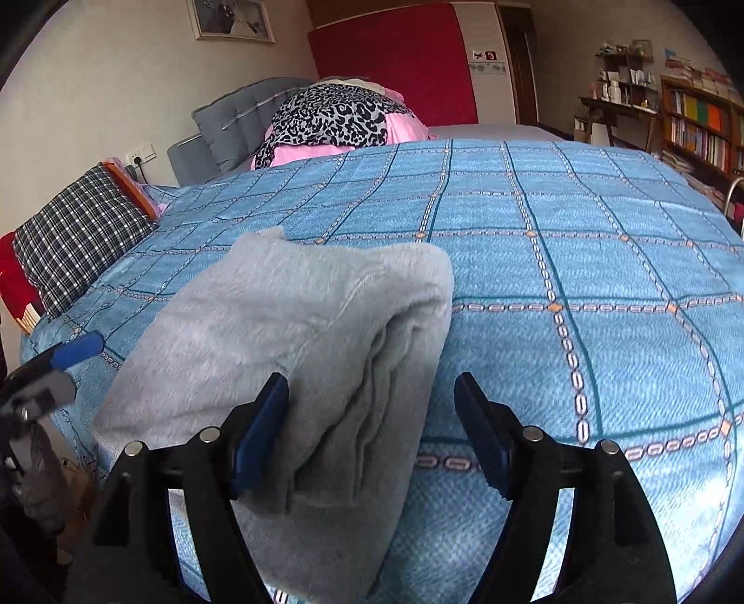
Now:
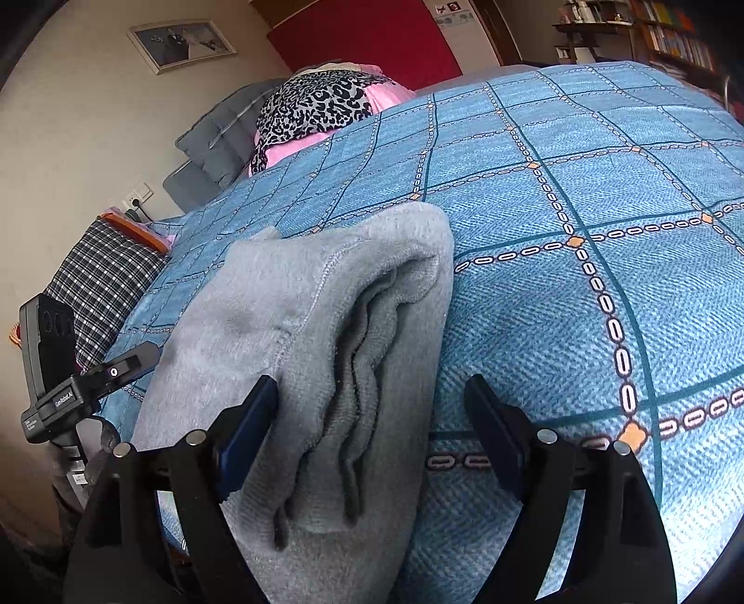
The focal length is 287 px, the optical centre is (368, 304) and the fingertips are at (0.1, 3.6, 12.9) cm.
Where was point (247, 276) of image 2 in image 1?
[260, 269]
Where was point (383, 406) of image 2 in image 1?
[391, 405]
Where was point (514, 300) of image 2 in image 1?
[499, 344]
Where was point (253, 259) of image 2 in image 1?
[267, 255]
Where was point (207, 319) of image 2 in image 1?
[216, 300]
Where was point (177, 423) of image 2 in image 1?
[166, 395]
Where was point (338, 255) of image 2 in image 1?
[369, 277]
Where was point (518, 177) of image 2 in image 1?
[516, 241]
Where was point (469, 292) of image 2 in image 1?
[461, 331]
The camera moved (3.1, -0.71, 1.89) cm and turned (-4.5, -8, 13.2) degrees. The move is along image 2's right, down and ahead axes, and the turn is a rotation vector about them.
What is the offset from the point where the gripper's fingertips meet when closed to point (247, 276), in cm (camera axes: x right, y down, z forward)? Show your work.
In image 1: (260, 269)
Lens distortion: small
Corrected for the turn = (260, 269) rotated by (4.5, 8, -13.2) degrees = (295, 268)
Disparity in x = 295 − 247 = 48 px
Pixels from centre = 295 − 368 = -73 px
Depth = (focal length × move right − pixels from centre × move ahead) / disparity = (287 × 3.1 − (-73) × 1.89) / 48 = (889.7 − (-137.97)) / 48 = 1027.67 / 48 = 21.4 cm
Right of the camera ≈ -9.7 cm
Down from the camera ≈ -2.3 cm
Offset = (right, down, depth) − fingertips = (-9.7, -2.3, 21.4) − (0.1, 3.6, 12.9) = (-9.8, -5.9, 8.5) cm
Between the fingers? no
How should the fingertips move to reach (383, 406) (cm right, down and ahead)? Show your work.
In image 1: (391, 405)
Lens distortion: small
Corrected for the turn = (391, 405) rotated by (4.5, 8, -13.2) degrees = (451, 370)
Disparity in x = 451 − 383 = 68 px
Pixels from centre = 451 − 368 = 83 px
Depth = (focal length × move right − pixels from centre × move ahead) / disparity = (287 × 3.1 − 83 × 1.89) / 68 = (889.7 − 156.87) / 68 = 732.83 / 68 = 10.8 cm
Right of the camera ≈ 0.6 cm
Down from the camera ≈ 4.0 cm
Offset = (right, down, depth) − fingertips = (0.6, 4.0, 10.8) − (0.1, 3.6, 12.9) = (0.5, 0.4, -2.1) cm
Between the fingers? yes
